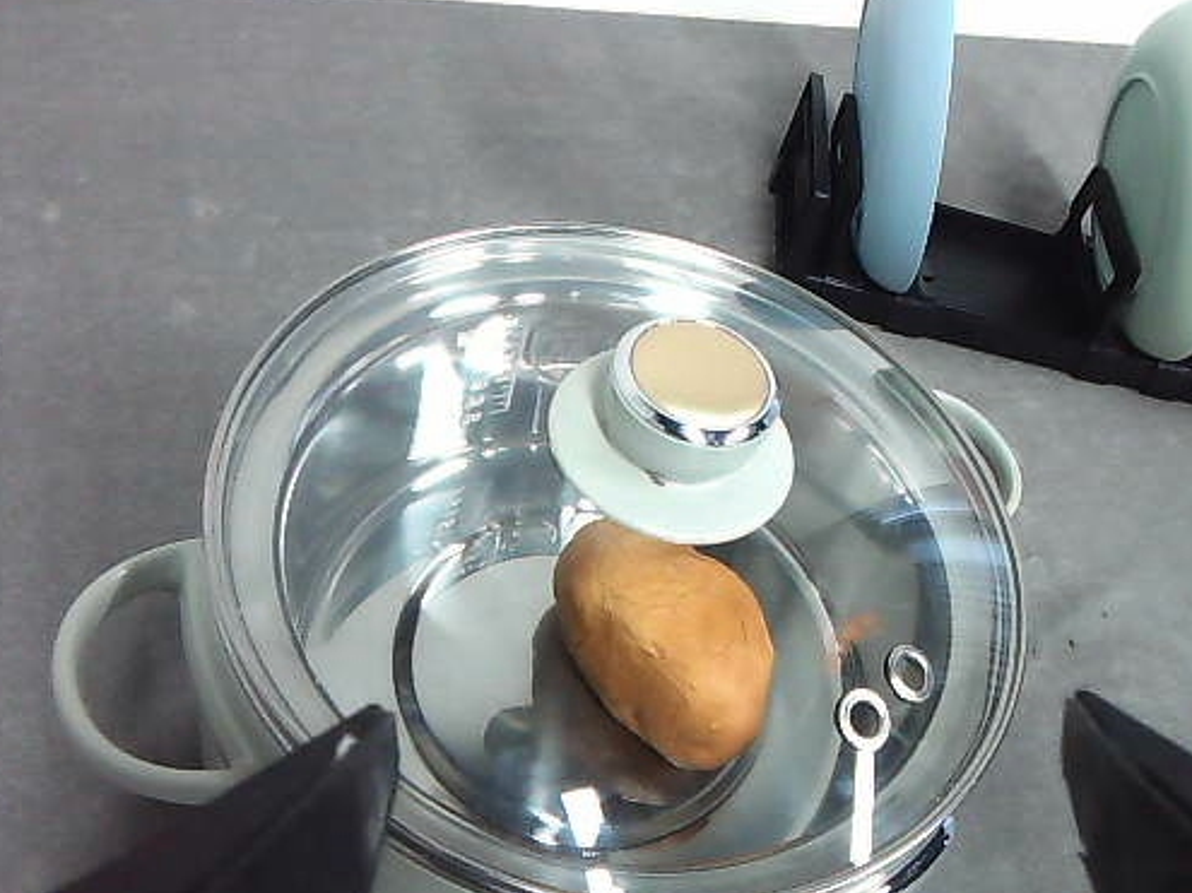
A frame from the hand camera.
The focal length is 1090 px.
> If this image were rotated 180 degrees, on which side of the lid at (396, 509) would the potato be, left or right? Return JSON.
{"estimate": "left"}
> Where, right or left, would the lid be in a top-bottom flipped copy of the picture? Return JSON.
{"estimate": "left"}
